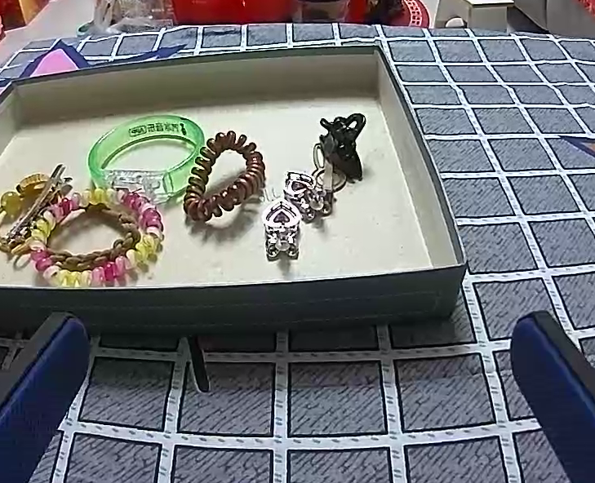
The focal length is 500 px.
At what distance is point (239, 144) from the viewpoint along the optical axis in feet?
0.920

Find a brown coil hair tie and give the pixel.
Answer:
(226, 175)

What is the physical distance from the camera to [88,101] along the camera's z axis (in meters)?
0.348

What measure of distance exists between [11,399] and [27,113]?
34.5 cm

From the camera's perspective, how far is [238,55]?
33.9 centimetres

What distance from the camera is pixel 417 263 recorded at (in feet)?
0.787

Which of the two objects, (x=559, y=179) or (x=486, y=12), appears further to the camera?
(x=486, y=12)

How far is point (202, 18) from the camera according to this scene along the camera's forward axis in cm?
74.1

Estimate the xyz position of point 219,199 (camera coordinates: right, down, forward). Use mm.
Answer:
(-39, -21, 251)

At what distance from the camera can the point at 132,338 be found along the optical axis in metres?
0.217

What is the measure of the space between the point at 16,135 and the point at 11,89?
38 mm

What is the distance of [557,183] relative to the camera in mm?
276

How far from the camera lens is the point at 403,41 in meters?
0.418

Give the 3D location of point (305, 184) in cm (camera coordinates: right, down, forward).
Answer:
(0.4, -3.1, 27.3)

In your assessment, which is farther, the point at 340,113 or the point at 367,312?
the point at 340,113

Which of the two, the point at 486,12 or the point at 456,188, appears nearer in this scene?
the point at 456,188

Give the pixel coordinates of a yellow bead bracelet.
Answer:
(18, 219)

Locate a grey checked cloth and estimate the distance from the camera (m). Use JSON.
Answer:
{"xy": [557, 272], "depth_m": 0.229}

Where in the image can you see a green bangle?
[146,153]

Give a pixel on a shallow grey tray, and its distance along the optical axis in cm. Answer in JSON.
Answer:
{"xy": [181, 300], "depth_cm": 19.6}

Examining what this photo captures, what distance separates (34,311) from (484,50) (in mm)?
405

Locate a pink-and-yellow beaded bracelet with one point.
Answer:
(99, 239)

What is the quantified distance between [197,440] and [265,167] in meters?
0.168
